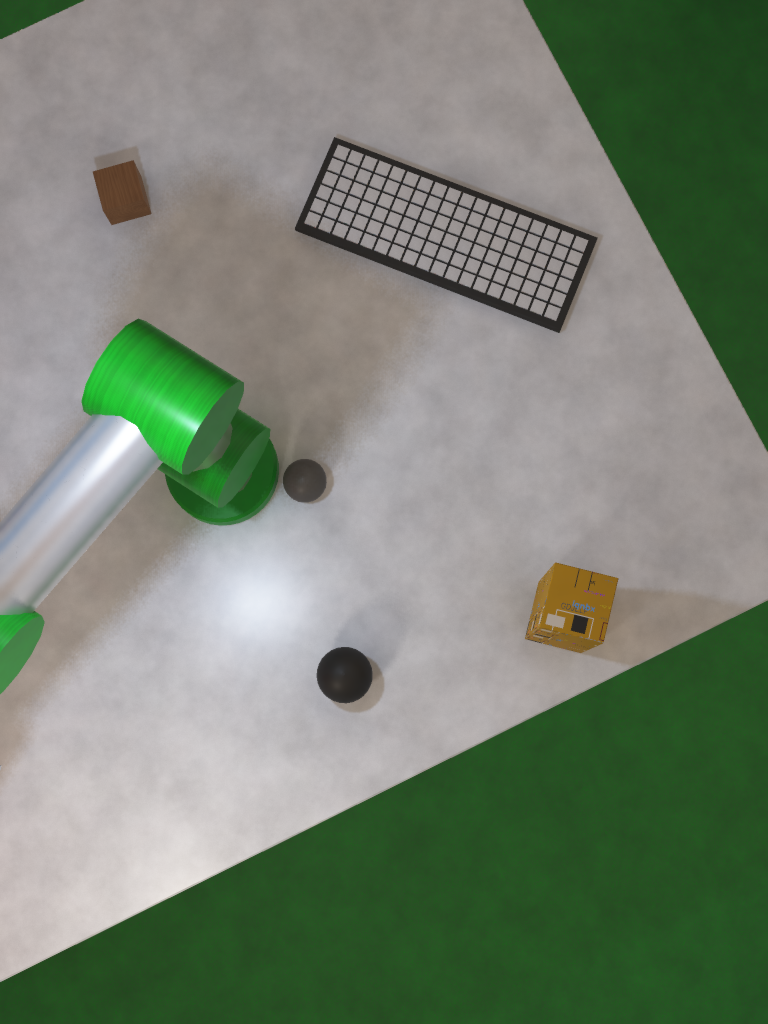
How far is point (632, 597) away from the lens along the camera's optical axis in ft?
5.760

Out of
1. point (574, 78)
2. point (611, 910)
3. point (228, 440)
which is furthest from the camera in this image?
point (574, 78)

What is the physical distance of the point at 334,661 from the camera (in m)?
1.691

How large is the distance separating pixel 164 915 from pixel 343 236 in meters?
1.339

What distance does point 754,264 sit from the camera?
2.710m

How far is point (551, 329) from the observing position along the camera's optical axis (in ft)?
5.911

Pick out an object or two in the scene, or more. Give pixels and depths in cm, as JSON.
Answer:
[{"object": "ball", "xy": [344, 675], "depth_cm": 168.2}, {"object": "box", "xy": [571, 608], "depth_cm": 154.2}]

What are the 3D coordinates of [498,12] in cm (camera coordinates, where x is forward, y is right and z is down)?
(187.0, 14.8, -64.6)

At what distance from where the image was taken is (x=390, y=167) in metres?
1.825

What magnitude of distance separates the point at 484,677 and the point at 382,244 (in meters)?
0.553

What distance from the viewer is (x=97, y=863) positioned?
1722mm

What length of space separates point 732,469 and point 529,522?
258 millimetres

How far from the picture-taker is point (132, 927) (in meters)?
2.556

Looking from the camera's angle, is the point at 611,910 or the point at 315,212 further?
the point at 611,910

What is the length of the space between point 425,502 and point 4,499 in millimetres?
521

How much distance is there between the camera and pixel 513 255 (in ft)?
5.920

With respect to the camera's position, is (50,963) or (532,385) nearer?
(532,385)

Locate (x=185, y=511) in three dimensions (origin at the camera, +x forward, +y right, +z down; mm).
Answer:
(1783, -245, -1)
